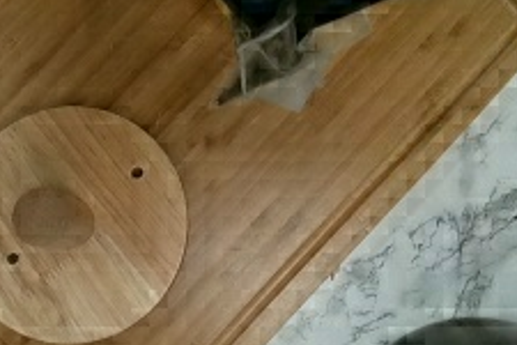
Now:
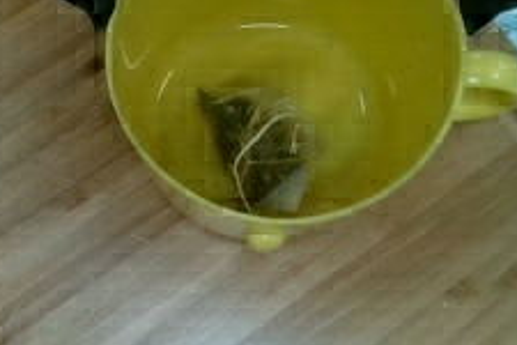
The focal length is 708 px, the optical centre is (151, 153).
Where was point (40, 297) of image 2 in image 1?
[172, 105]
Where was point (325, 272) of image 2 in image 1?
[343, 51]
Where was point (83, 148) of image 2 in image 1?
[176, 9]
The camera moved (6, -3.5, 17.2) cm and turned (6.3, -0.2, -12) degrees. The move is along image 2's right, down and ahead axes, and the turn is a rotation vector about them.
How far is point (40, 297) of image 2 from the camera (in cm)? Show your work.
In image 1: (172, 105)
Lens distortion: small
With the camera's turn undone = (172, 105) rotated by (-6.3, 0.2, 12) degrees = (176, 188)
Disparity in x = 176 - 40 = 136 px
Pixels from centre = 176 - 151 = 25 px
Depth = (focal length * move right - pixels from centre * move ahead) / disparity = (708 * 6 - 25 * 17.2) / 136 = (4248 - 430) / 136 = 3818 / 136 = 28.1 cm
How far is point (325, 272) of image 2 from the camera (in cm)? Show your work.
In image 1: (343, 51)
Lens distortion: small
With the camera's turn undone = (343, 51) rotated by (-6.3, 0.2, 12) degrees = (353, 171)
Disparity in y = 171 - 272 = -101 px
Pixels from centre = 171 - 153 = 18 px
Depth = (focal length * move down - pixels from centre * move ahead) / disparity = (708 * (-3.5) - 18 * 17.2) / (-101) = (-2478 - 309.6) / (-101) = -2787.6 / (-101) = 27.6 cm
